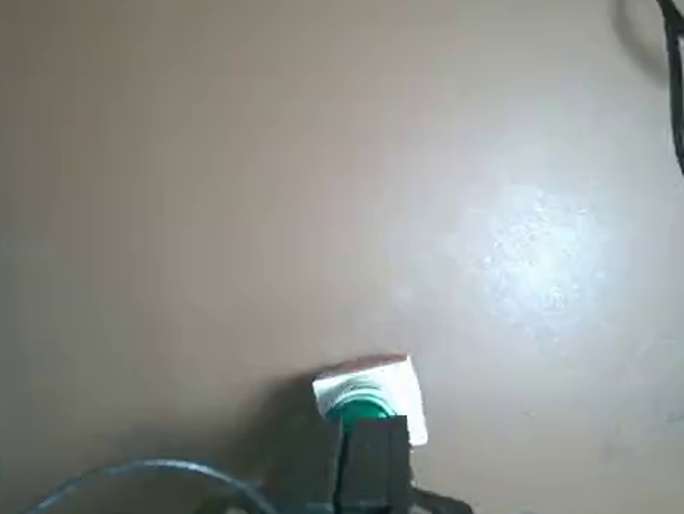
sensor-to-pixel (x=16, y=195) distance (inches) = 11.0
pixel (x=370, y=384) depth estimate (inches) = 8.3
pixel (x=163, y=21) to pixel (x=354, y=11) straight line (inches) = 3.3
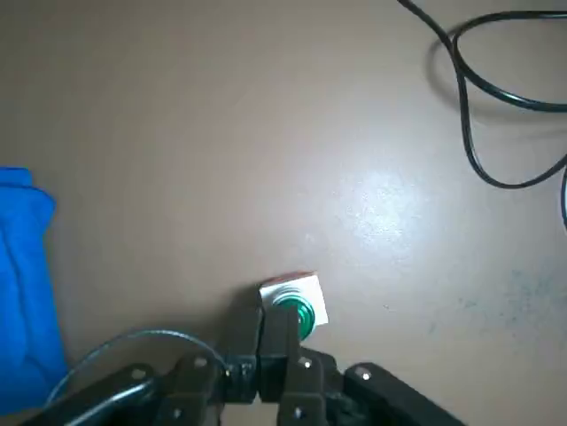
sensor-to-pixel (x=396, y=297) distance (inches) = 10.0
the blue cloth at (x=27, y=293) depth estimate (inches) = 9.4
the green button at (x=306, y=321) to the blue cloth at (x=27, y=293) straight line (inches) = 7.9
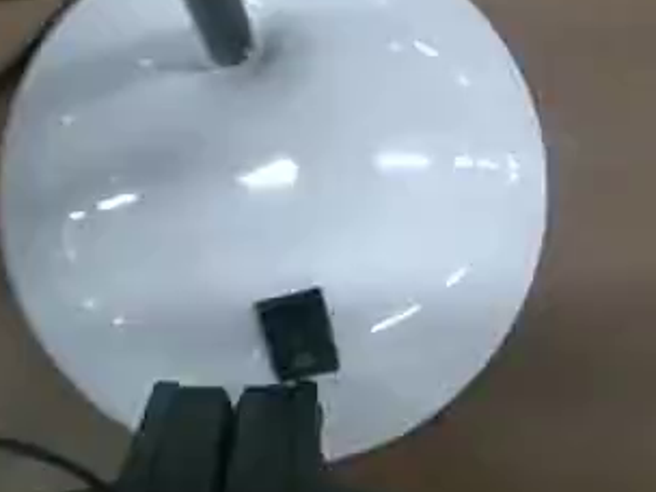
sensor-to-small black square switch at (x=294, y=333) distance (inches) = 7.4
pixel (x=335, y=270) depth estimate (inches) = 8.3
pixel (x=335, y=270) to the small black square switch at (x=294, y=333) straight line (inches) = 1.1
